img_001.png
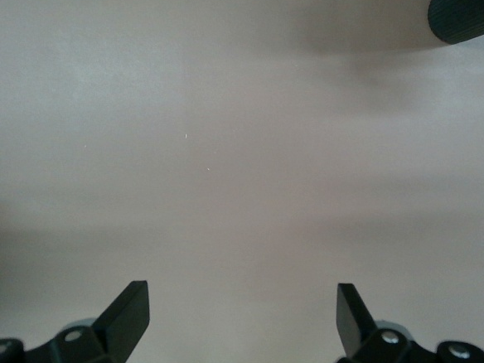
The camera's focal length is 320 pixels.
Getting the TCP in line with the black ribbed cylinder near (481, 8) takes 10.8 inches to the right and 9.3 inches up.
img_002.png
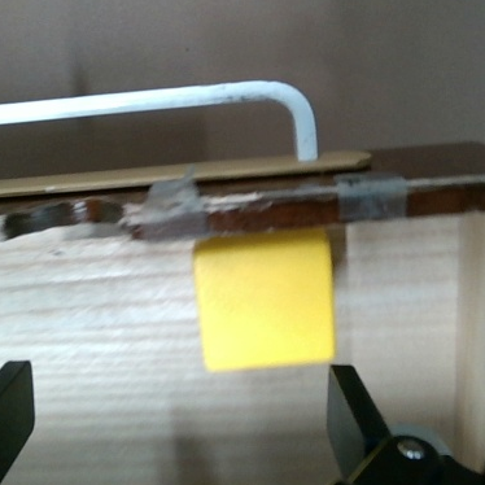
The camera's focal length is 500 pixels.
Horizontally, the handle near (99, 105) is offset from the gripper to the left.
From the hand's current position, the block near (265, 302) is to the right.
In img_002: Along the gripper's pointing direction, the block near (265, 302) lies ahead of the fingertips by 0.8 inches.
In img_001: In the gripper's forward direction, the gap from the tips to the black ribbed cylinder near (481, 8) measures 9.9 inches.
